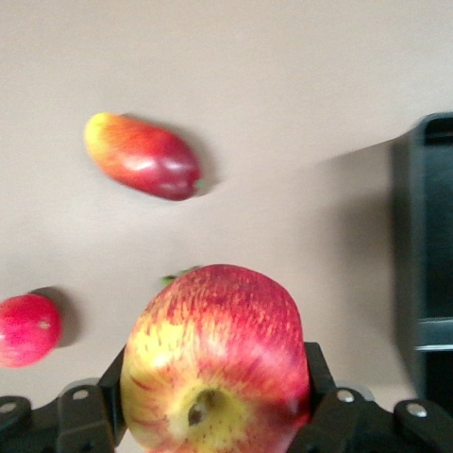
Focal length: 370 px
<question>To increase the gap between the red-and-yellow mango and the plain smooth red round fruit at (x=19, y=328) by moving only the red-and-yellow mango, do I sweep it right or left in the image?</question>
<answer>right</answer>
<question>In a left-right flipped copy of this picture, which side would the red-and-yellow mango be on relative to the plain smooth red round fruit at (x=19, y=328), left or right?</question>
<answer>left</answer>
